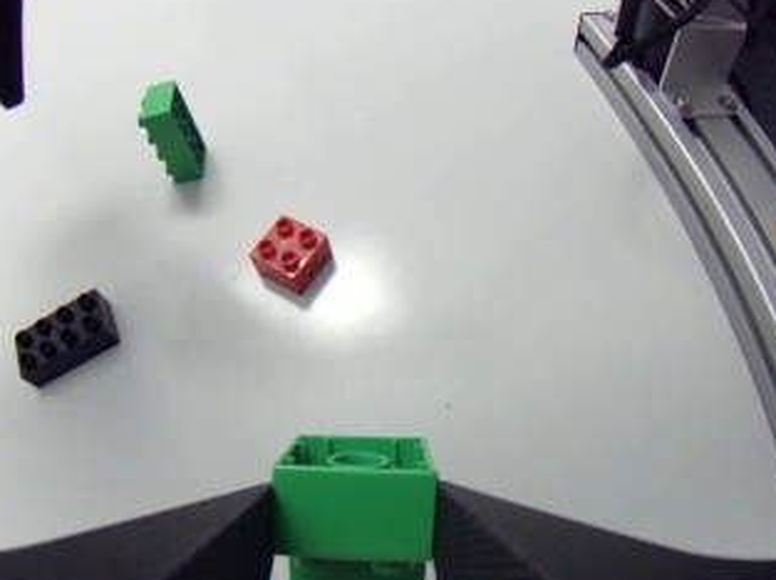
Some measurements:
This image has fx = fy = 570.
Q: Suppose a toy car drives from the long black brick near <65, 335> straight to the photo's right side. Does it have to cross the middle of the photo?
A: yes
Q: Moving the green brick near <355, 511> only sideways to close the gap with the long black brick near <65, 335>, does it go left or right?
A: left
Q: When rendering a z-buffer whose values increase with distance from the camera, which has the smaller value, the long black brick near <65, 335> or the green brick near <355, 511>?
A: the green brick
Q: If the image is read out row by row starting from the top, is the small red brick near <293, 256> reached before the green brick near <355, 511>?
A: yes
